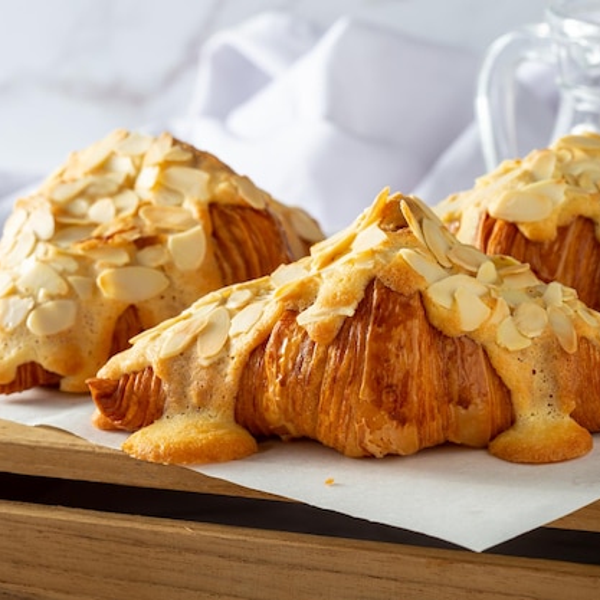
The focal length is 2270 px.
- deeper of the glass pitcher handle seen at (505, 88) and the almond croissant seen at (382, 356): glass pitcher handle
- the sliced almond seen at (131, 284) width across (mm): 10
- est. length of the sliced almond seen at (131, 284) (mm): 20
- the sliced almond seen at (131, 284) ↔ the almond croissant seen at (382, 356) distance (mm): 105
